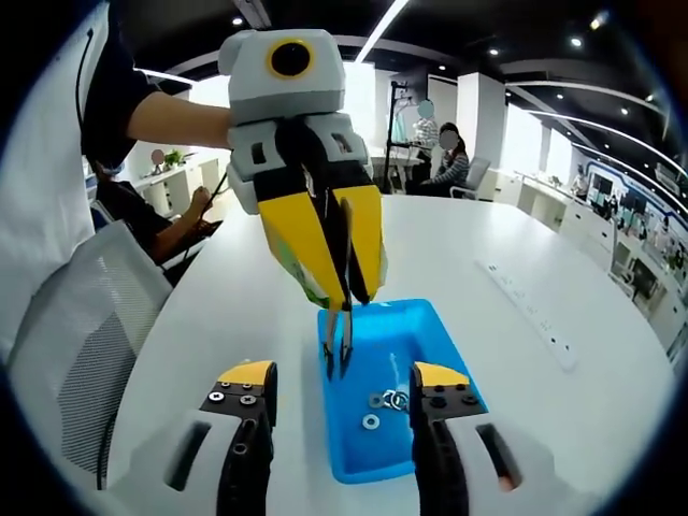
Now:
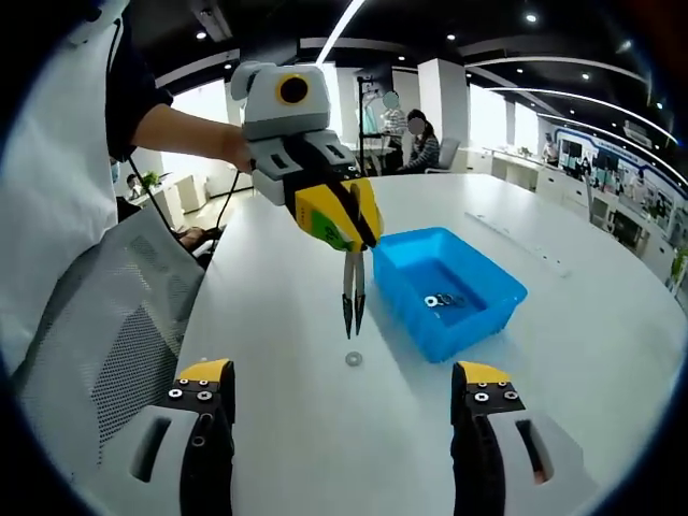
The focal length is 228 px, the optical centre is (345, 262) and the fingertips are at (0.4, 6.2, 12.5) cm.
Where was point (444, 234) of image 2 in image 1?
[426, 309]
